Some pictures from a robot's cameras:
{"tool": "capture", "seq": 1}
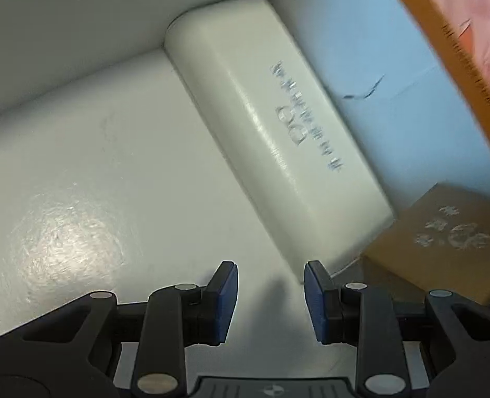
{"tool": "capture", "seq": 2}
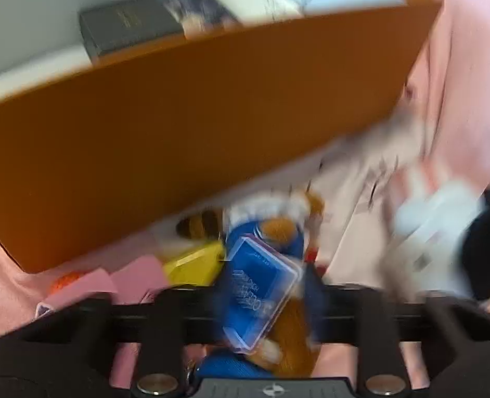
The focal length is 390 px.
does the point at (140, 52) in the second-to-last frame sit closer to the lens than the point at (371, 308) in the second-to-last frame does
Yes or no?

no

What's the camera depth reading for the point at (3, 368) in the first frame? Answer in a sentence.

Relative to the camera, the point at (3, 368) in the first frame sits at a depth of 0.058 metres.

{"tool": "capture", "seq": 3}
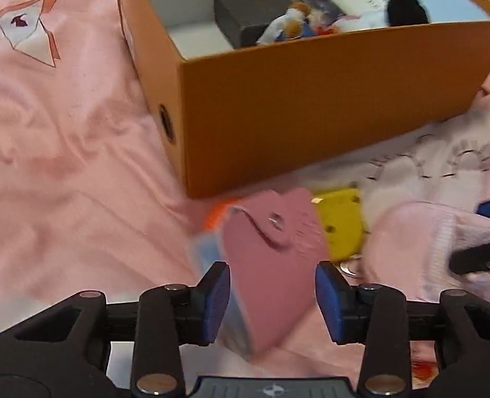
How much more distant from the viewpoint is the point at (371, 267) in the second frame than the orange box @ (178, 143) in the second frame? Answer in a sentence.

From the viewpoint, the point at (371, 267) in the second frame is farther than the orange box @ (178, 143) in the second frame by approximately 0.041 metres.

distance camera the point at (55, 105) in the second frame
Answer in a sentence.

Along the camera's viewing axis, the point at (55, 105) in the second frame is 0.119 metres out.

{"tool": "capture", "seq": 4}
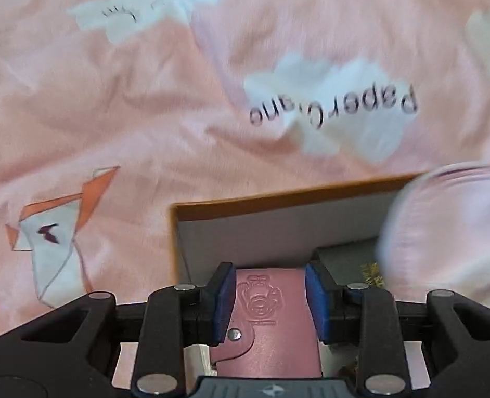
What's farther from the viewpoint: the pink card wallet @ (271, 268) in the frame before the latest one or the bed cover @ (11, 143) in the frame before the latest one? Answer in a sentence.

Given the pink card wallet @ (271, 268) in the frame before the latest one and the bed cover @ (11, 143) in the frame before the latest one, the farther one from the lens is the bed cover.

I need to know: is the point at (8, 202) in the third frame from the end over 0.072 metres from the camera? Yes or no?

yes

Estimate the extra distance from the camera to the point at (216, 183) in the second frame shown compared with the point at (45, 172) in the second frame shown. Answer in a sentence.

Taking the point at (45, 172) in the second frame shown as the reference, the point at (216, 183) in the second frame shown is farther away by 0.077 metres.

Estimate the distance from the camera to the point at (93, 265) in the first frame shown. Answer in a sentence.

The camera's distance to the point at (93, 265) in the first frame shown comes out to 0.150 metres.

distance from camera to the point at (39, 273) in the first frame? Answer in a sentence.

The camera is separated from the point at (39, 273) in the first frame by 0.140 metres.

